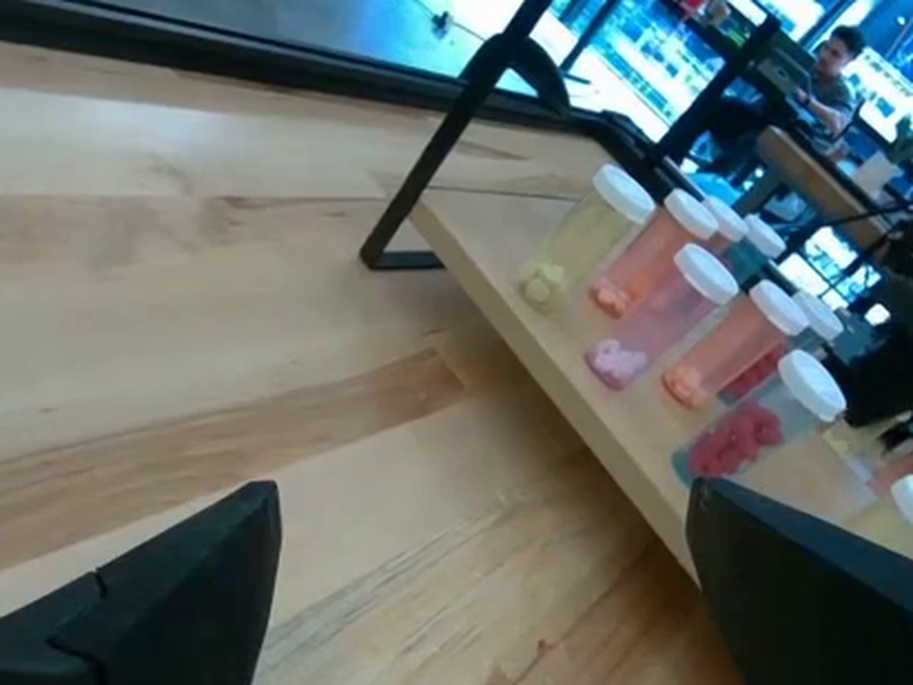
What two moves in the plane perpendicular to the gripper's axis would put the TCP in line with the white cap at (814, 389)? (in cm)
right: 12.8 cm, down: 3.0 cm

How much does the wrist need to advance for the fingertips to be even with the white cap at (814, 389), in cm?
around 13.9 cm

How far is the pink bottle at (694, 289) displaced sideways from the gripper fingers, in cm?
right: 9.3 cm

